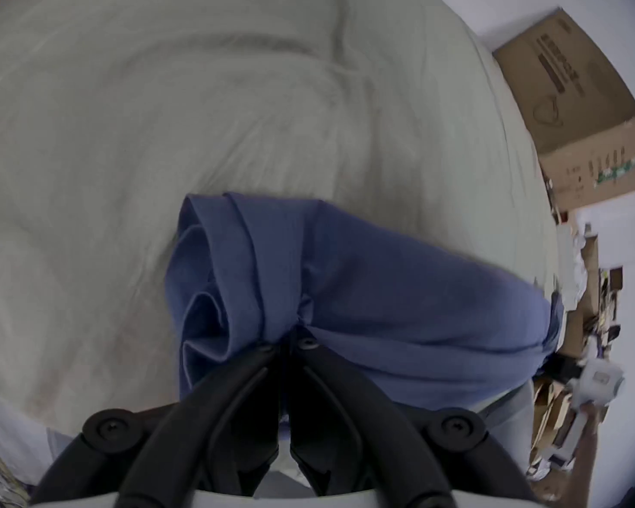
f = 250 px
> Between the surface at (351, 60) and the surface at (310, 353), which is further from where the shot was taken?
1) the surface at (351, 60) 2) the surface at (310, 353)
1) the surface at (351, 60)
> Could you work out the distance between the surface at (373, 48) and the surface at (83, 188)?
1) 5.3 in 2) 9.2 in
2) 9.2 in
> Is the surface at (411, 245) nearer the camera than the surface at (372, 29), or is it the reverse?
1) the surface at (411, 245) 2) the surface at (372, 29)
1) the surface at (411, 245)
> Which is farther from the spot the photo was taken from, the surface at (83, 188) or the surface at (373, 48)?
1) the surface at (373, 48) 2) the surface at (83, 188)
1) the surface at (373, 48)
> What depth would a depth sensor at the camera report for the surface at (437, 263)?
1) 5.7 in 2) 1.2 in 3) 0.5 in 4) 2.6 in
1) 5.7 in
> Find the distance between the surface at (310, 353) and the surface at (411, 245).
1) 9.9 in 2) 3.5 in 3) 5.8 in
2) 3.5 in
